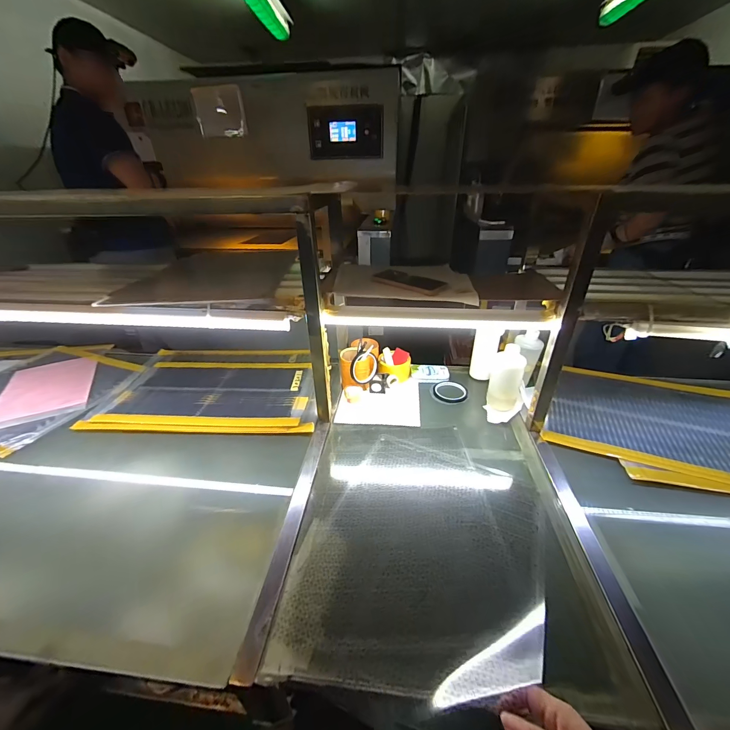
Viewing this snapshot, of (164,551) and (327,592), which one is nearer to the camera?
(327,592)

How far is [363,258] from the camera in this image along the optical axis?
176.8cm

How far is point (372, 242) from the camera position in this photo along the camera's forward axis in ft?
5.701

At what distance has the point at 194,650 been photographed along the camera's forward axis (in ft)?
1.508

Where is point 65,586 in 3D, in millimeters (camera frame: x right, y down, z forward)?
(-497, 366, 542)

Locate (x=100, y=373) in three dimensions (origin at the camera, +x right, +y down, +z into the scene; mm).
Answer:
(-857, 28, 1060)

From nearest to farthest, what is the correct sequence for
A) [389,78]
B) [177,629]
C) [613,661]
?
[613,661] → [177,629] → [389,78]

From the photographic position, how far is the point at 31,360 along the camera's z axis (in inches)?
44.26

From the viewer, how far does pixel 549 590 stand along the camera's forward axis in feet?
1.611

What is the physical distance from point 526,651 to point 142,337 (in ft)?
6.932

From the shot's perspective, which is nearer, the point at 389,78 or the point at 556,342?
the point at 556,342

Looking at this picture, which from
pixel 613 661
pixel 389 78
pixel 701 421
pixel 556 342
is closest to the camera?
pixel 613 661

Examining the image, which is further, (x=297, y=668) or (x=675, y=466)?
(x=675, y=466)

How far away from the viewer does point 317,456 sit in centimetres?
72.6

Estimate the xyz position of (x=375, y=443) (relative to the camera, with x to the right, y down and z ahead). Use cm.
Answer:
(2.4, 18.1, 75.8)

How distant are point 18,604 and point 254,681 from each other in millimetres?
414

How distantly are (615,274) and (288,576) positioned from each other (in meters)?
1.053

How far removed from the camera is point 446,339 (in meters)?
1.841

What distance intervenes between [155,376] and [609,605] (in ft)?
3.965

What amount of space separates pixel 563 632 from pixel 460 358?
4.134 feet

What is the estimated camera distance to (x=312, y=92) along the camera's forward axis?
2180 mm

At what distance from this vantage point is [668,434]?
0.789 metres

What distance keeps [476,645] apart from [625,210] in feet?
6.074
